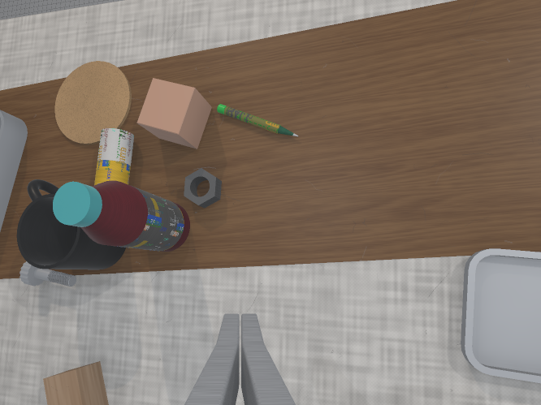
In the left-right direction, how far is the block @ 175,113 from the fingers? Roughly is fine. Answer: Around 6 centimetres left.
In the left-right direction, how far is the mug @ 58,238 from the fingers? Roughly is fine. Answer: Around 19 centimetres left.
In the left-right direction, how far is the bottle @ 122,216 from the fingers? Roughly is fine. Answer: Around 9 centimetres left.
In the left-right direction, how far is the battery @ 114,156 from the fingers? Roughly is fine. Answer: Around 13 centimetres left.
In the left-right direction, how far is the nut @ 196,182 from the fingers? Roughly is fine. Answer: Around 4 centimetres left.
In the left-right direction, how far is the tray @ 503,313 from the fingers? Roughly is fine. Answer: Around 21 centimetres right.
